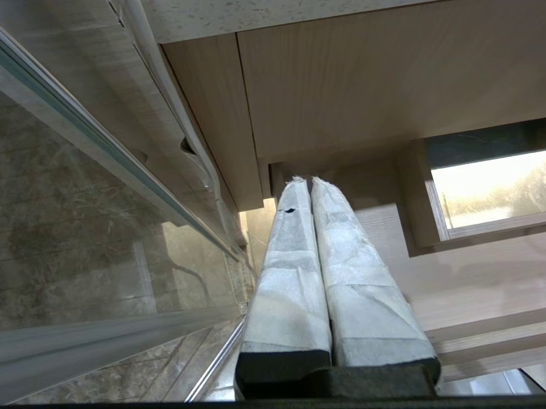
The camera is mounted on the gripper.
### Are the camera and the surface at (513,81) separated by more than 90 centimeters?
a. No b. Yes
a

### Are the camera and the surface at (469,108) separated by more than 20 centimeters?
a. No b. Yes
b

### Are the camera and the surface at (275,52) separated by more than 10 centimeters?
a. Yes b. No
a

### Are the camera and the surface at (433,288) separated by more than 34 centimeters?
a. No b. Yes
b

### Are the camera and the surface at (278,177) separated by more than 30 centimeters?
a. No b. Yes
b

### Are the camera and the surface at (254,165) separated by more than 30 centimeters?
a. Yes b. No
a

### I'd like the distance from the camera to the surface at (521,302).
a. 73.3 centimeters b. 139.2 centimeters
a

### Let me check the distance from the surface at (521,302) to the surface at (278,177).
a. 105.4 centimeters b. 55.0 centimeters c. 201.9 centimeters
b

